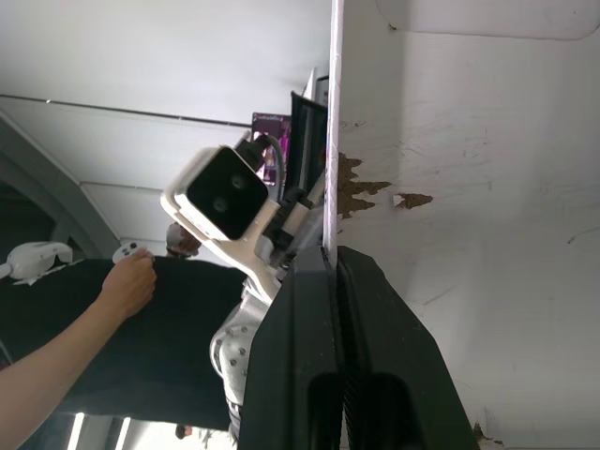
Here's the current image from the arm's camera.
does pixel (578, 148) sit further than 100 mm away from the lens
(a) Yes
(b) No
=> a
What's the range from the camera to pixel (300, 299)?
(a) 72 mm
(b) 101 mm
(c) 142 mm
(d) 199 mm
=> a
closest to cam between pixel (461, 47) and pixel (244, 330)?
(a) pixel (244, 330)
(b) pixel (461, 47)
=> b
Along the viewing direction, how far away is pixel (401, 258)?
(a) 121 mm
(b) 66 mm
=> a
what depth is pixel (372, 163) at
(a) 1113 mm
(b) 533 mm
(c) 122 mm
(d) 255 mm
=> c
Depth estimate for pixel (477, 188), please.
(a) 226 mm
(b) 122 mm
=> b
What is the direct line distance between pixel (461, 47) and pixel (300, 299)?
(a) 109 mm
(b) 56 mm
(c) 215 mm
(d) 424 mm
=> a
